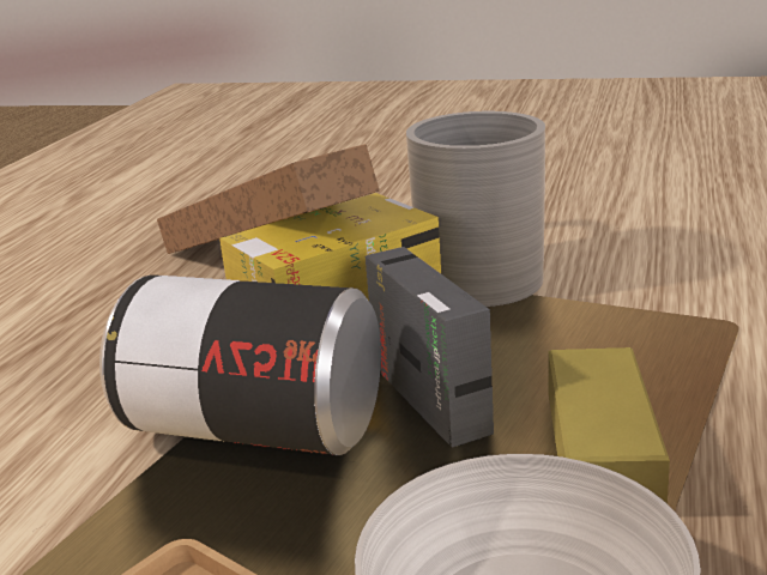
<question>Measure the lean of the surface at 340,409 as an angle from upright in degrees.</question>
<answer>0°.</answer>
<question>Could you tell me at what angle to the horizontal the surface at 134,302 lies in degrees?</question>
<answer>23°.</answer>
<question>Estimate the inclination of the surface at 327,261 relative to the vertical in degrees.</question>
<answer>0°.</answer>
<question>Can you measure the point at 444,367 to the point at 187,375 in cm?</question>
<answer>11.0 cm.</answer>
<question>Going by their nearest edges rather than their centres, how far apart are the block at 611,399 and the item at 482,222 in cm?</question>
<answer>10.7 cm.</answer>
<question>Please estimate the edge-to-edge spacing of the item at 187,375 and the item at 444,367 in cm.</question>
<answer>1.0 cm.</answer>
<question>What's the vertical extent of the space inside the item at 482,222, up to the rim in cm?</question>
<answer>9.4 cm.</answer>
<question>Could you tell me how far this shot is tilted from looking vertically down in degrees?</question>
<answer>66°.</answer>
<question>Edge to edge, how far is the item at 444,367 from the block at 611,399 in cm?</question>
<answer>2.7 cm.</answer>
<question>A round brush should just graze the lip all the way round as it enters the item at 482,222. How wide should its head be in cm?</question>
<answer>7.1 cm.</answer>
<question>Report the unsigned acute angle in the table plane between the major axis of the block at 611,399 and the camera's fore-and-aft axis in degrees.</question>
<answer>6°.</answer>
